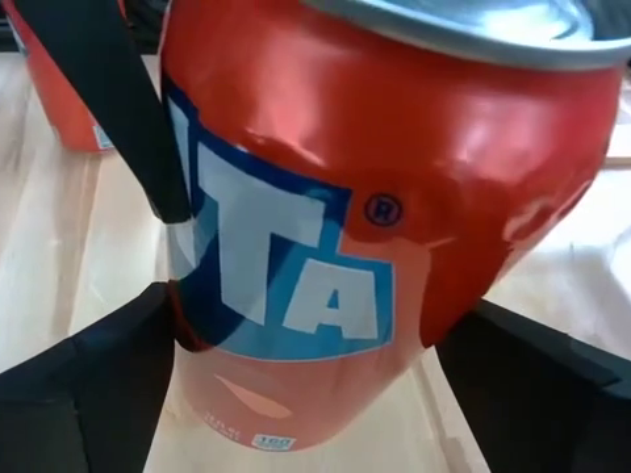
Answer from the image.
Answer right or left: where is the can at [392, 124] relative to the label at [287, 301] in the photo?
right
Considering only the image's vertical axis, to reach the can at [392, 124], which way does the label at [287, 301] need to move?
up
